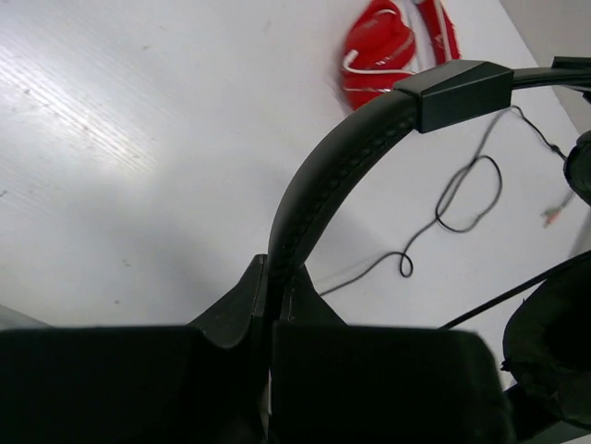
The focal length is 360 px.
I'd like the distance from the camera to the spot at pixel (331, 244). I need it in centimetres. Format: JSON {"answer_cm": 46.9}
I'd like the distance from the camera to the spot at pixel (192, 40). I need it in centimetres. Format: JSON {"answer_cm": 36.6}
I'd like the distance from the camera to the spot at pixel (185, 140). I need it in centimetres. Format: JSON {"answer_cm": 37.4}
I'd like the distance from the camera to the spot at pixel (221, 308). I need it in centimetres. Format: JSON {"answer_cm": 9.2}
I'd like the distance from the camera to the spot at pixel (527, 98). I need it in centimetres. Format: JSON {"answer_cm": 61.7}
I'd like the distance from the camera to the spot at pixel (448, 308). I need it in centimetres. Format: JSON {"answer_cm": 58.5}
